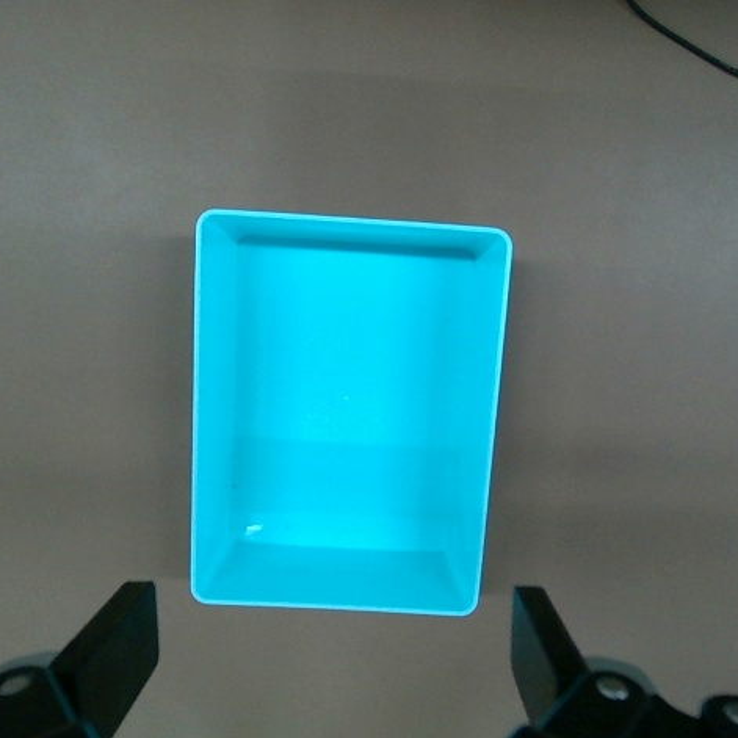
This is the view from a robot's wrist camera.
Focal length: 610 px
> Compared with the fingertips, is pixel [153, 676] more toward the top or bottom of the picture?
Pixel [153, 676] is nearer the bottom of the picture than the fingertips.
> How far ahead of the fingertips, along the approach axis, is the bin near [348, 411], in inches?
That'd be 15.7 in.
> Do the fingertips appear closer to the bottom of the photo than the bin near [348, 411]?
Yes.
